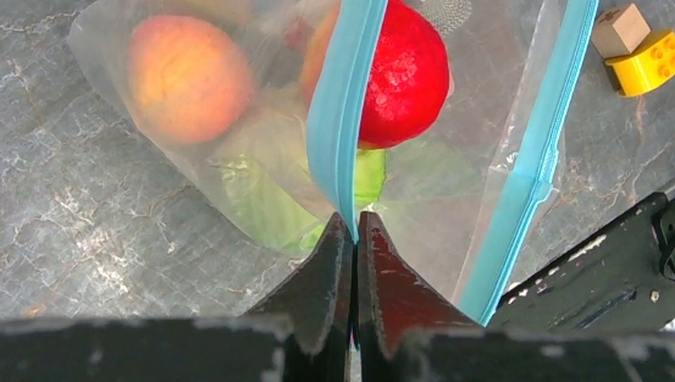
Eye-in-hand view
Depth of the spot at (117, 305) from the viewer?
34.0 cm
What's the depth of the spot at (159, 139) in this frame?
32.7 cm
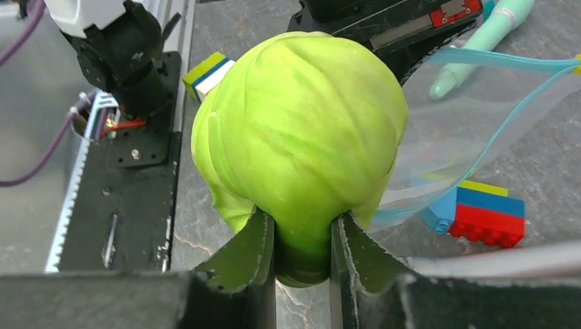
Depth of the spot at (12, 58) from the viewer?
60.0 cm
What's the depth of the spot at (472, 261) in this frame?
32.8 cm
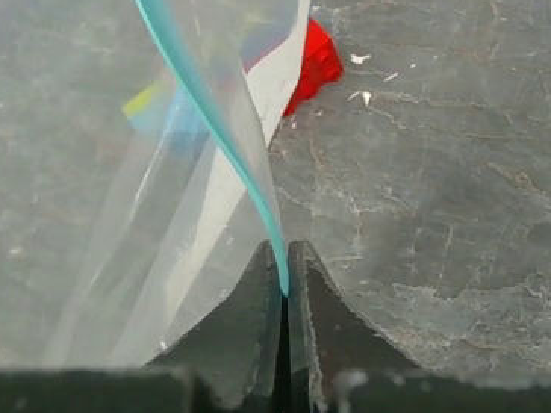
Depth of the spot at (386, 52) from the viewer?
35.7 cm
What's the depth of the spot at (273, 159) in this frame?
35.6 cm
